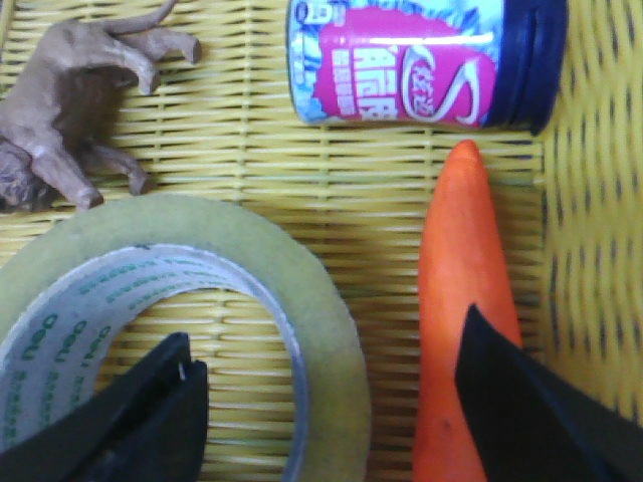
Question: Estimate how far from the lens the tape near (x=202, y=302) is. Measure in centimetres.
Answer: 18.0 centimetres

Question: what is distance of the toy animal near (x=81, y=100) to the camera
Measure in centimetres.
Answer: 17.8 centimetres

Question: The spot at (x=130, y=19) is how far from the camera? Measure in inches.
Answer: 7.6 inches

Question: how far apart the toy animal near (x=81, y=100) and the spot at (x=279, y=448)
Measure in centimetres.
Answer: 13.9 centimetres

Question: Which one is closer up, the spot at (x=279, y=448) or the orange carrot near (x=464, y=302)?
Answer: the orange carrot near (x=464, y=302)

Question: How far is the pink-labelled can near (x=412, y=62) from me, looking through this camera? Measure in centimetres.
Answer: 14.4 centimetres

